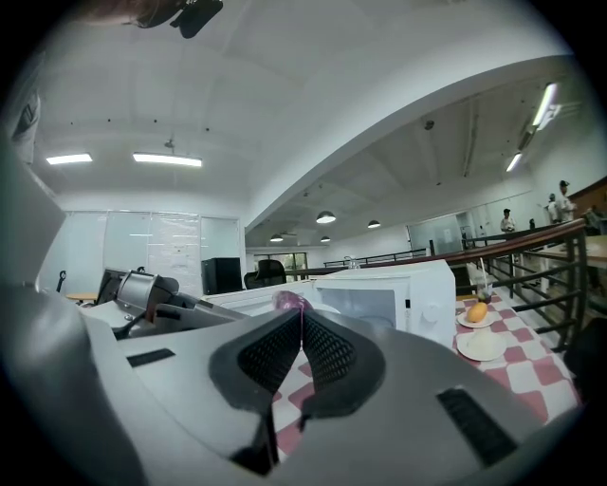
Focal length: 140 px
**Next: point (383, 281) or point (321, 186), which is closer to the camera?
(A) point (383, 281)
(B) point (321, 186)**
A

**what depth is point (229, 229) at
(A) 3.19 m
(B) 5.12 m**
A

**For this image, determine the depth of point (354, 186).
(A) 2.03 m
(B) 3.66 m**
B

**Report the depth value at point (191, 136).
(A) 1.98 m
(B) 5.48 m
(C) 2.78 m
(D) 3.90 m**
A

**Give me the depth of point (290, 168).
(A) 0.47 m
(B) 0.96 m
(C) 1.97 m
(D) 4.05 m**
C

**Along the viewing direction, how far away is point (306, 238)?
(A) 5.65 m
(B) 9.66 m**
A

